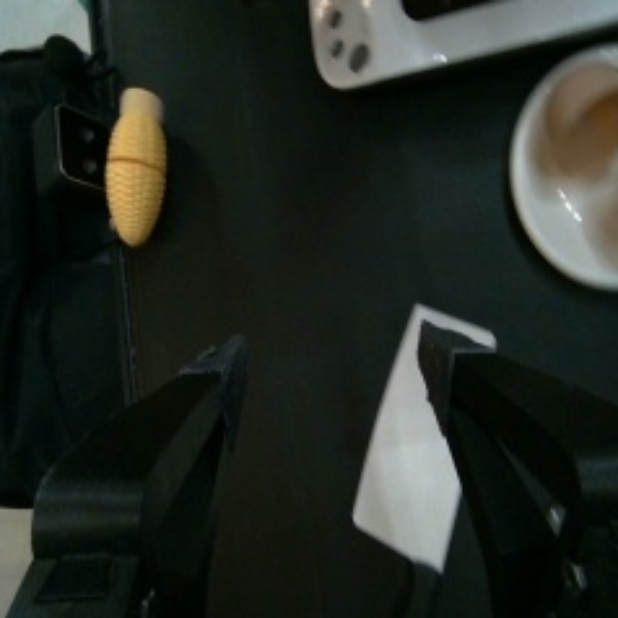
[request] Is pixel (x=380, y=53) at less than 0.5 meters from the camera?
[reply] Yes.
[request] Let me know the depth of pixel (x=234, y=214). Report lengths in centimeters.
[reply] 29.0 centimeters.
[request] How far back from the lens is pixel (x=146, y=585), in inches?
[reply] 2.8 inches.
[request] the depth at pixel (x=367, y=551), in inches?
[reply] 9.6 inches.
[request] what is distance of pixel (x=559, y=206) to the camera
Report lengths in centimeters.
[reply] 22.2 centimeters.
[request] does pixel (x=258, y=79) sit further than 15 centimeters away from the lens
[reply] Yes.
